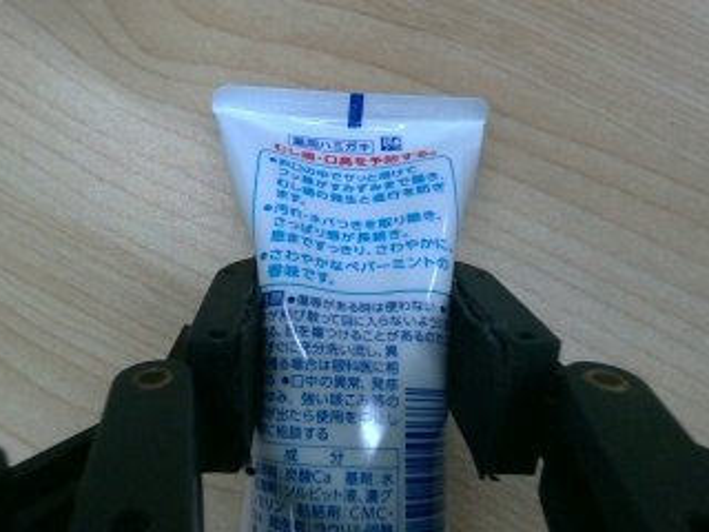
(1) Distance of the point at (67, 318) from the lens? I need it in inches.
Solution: 4.3 inches
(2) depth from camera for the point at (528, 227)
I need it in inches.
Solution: 4.8 inches
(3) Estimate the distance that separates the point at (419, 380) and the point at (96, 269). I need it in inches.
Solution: 3.2 inches
